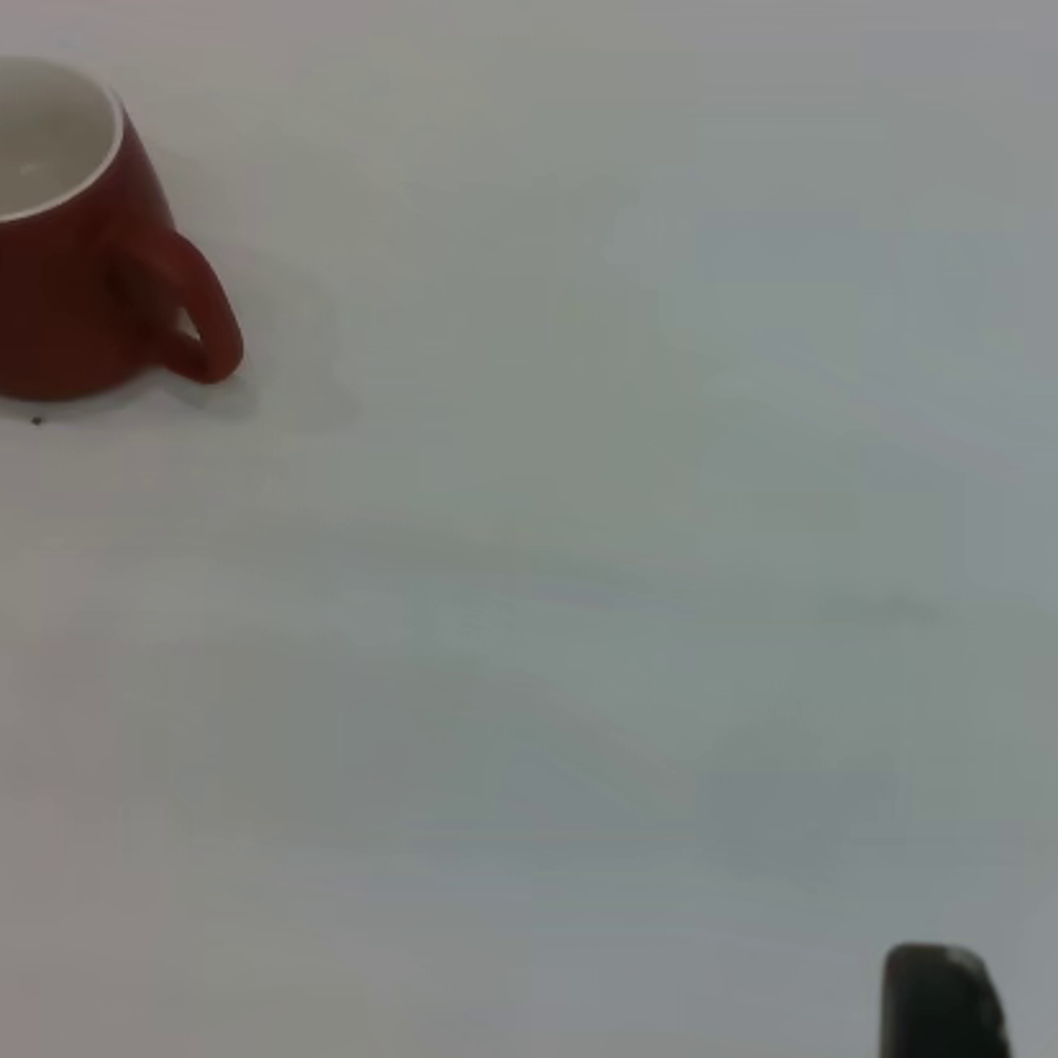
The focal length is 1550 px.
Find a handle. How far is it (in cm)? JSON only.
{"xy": [211, 357], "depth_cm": 53.3}
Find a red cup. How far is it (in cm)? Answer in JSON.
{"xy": [44, 275], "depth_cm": 50.2}
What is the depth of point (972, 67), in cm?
67.3
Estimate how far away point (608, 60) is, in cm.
66.1
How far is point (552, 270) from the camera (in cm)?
60.2
